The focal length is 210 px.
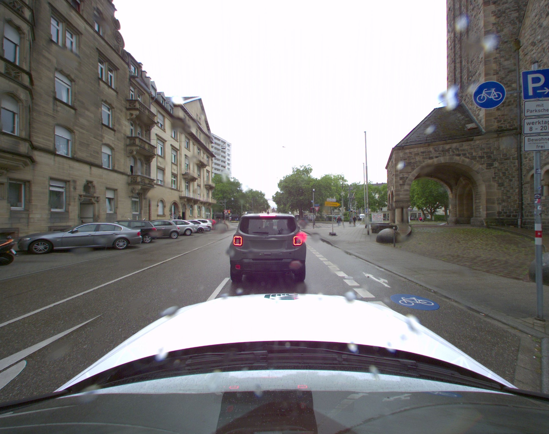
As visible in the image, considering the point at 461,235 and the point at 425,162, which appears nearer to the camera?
the point at 461,235

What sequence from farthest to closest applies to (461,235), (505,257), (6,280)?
(461,235) > (505,257) > (6,280)

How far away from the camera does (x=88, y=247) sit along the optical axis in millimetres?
9983

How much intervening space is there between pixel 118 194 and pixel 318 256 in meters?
19.5

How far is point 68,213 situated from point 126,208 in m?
5.50

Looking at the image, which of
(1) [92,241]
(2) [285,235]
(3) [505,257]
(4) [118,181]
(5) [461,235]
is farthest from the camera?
(4) [118,181]

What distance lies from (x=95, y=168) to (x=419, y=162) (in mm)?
25275

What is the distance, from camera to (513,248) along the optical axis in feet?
25.5

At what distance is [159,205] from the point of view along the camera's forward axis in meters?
25.7

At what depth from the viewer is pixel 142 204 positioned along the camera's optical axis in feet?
72.4

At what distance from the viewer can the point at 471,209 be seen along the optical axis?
1772 cm

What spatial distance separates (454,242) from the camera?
9.80 metres

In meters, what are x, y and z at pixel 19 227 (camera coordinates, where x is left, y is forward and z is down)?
(14.41, 11.45, 0.66)

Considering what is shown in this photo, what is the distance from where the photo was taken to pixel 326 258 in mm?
7664

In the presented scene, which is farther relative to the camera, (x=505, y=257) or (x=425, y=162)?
(x=425, y=162)

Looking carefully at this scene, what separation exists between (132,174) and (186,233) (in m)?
8.49

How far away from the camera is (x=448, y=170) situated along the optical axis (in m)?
17.5

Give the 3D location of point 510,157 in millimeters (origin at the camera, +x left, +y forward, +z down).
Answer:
(-15310, 13556, -3797)

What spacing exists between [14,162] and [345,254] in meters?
17.1

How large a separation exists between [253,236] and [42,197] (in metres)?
16.3

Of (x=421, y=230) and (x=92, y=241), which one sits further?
(x=421, y=230)

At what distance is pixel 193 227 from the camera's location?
20.0 meters

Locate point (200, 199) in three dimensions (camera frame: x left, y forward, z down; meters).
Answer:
(14.89, 39.43, -3.01)
